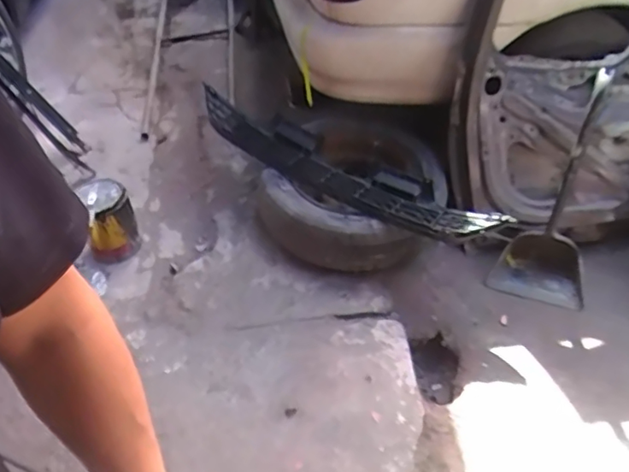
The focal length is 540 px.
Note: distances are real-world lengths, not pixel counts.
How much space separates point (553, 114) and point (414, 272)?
65.7 cm

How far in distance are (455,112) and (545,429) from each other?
2.925 feet

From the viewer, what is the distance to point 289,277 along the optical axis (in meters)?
1.612

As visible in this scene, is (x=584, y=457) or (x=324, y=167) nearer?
(x=584, y=457)

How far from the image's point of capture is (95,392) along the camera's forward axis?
424mm

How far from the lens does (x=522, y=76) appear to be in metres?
1.595

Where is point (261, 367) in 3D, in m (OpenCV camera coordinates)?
(-0.140, 0.345, 1.429)

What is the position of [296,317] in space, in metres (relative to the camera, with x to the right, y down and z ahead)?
(-0.052, 0.231, 1.537)

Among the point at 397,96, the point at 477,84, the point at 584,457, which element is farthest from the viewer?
the point at 397,96

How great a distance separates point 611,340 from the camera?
1.482m

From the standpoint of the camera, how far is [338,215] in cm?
156.4

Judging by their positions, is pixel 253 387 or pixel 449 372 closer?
pixel 253 387

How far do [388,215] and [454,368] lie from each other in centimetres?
46.4

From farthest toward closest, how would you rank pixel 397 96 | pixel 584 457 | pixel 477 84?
1. pixel 397 96
2. pixel 477 84
3. pixel 584 457

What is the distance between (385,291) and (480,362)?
331 mm

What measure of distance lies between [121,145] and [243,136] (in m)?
0.555

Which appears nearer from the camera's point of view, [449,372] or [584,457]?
[584,457]

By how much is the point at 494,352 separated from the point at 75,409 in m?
1.281

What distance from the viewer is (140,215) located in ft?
5.748

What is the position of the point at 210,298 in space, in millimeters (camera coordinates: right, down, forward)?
(-294, 178, 1540)

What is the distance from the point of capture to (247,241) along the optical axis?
66.67 inches

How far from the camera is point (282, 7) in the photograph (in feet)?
5.857

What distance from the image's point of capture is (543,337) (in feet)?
4.946
